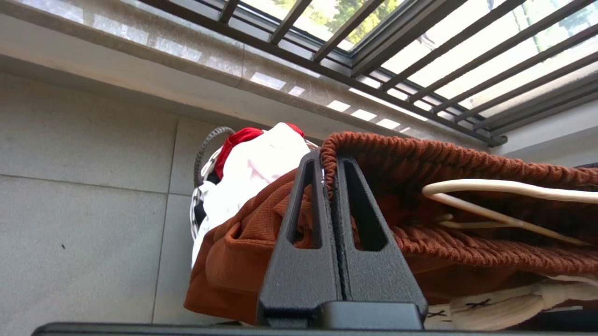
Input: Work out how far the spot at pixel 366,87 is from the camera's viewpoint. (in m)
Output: 1.061 m
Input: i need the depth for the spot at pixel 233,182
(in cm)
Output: 57.6 cm
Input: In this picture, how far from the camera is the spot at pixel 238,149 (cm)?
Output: 59.1 cm
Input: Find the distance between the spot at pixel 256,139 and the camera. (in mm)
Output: 598 mm
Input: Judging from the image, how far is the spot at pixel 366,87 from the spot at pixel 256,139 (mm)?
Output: 607 mm
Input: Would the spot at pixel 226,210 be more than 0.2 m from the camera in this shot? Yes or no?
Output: yes
